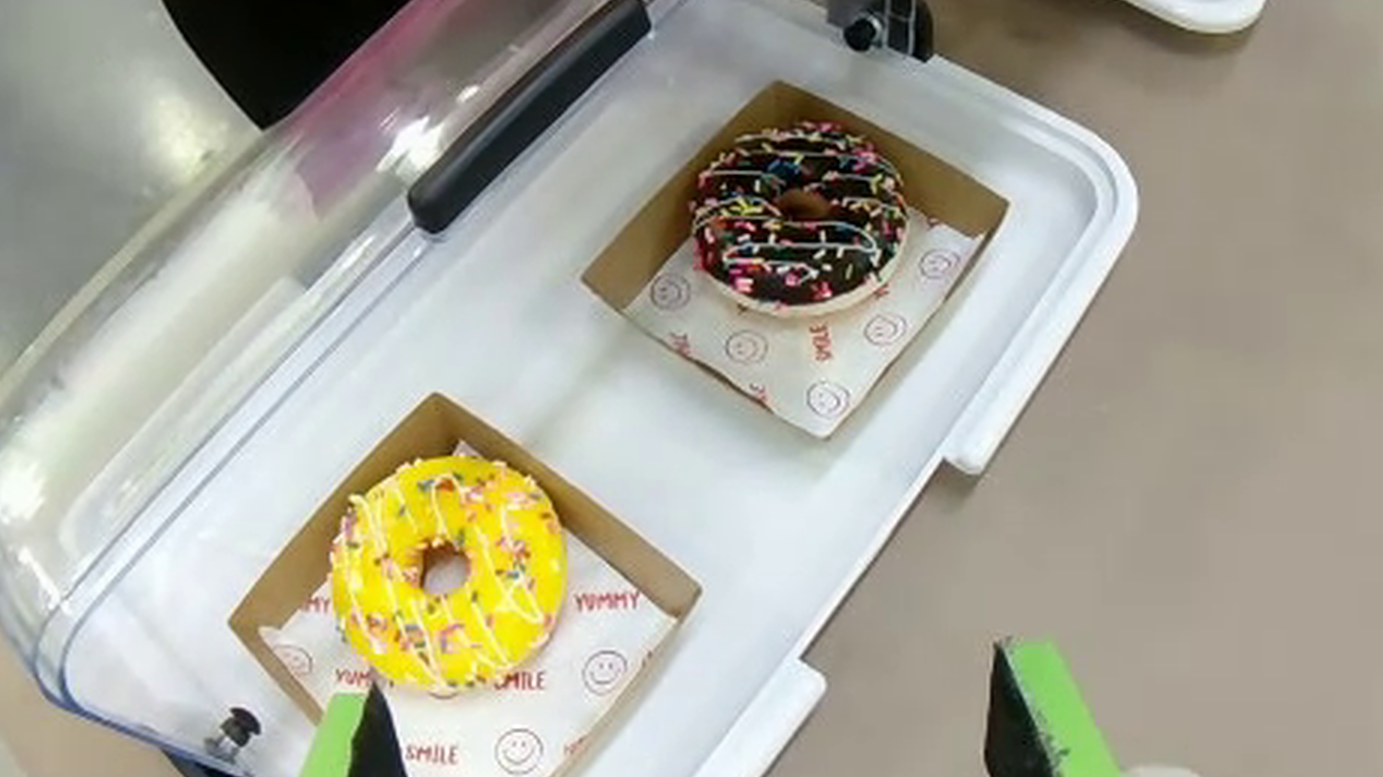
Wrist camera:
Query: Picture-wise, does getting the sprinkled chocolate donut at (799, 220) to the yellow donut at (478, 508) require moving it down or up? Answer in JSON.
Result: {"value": "down"}
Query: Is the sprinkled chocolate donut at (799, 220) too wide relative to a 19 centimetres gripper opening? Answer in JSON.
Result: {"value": false}
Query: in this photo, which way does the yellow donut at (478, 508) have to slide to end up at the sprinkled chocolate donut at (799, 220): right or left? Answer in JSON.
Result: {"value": "right"}
